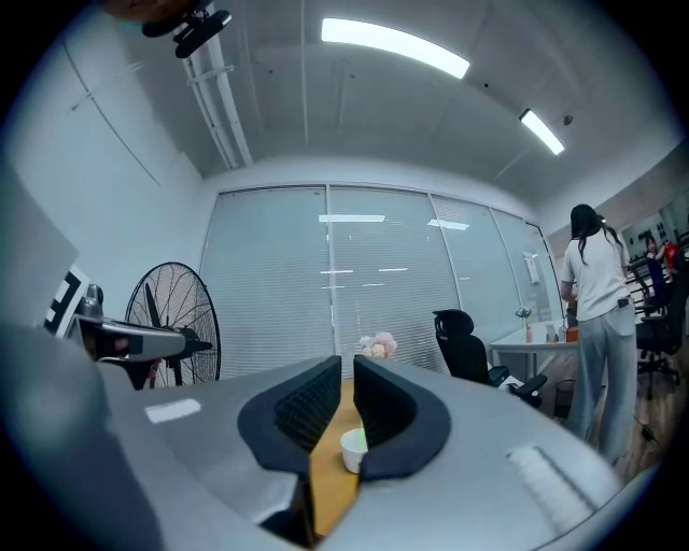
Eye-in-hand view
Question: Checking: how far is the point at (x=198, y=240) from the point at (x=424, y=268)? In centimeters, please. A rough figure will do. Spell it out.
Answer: two hundred one centimetres

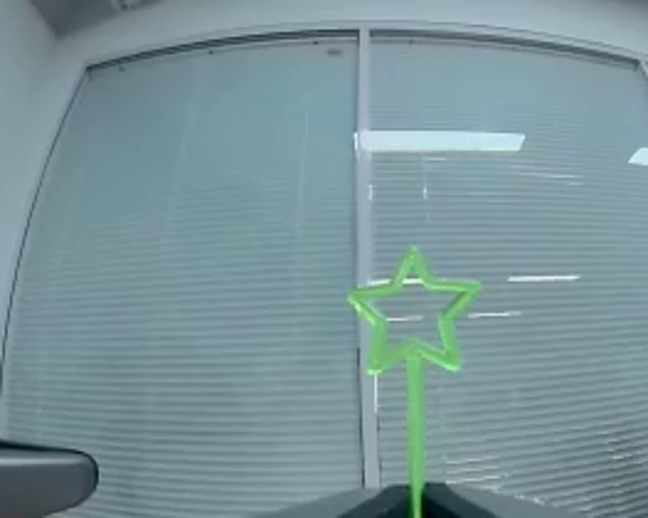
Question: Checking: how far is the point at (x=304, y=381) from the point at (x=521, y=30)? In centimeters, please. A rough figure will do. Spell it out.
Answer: one hundred forty-two centimetres

